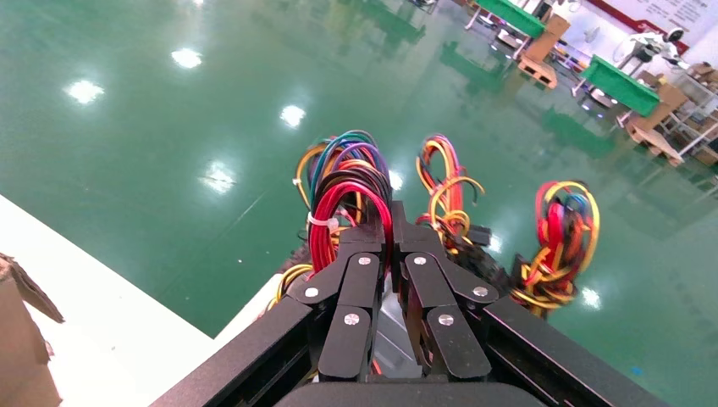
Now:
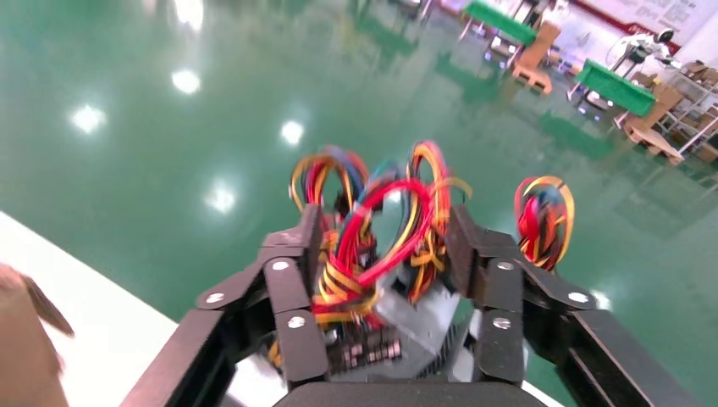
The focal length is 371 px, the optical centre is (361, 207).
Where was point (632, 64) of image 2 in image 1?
[638, 63]
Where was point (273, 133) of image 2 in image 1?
[273, 116]
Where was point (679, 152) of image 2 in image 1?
[679, 154]
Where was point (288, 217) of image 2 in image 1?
[288, 203]
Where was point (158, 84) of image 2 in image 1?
[158, 61]
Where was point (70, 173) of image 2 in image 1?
[64, 147]
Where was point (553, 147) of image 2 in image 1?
[554, 143]
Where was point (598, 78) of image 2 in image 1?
[604, 75]
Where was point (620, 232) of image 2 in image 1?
[616, 232]
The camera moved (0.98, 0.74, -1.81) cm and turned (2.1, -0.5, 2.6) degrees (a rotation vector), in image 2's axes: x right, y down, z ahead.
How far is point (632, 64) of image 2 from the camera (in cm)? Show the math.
Match in image 1: (638, 63)
Lens distortion: small
Without the rotation = (638, 63) rotated by (-2.1, 0.5, -2.6) degrees = (633, 65)
Shift in x = 633 - 632 = 1 px, too small to triangulate
Depth ≈ 436.1 cm
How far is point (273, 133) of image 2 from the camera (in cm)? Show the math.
Match in image 1: (273, 116)
Lens distortion: small
Without the rotation = (273, 116) rotated by (-2.1, 0.5, -2.6) degrees = (273, 134)
Shift in y = 134 - 133 = 1 px, too small to triangulate
Depth ≈ 200.1 cm
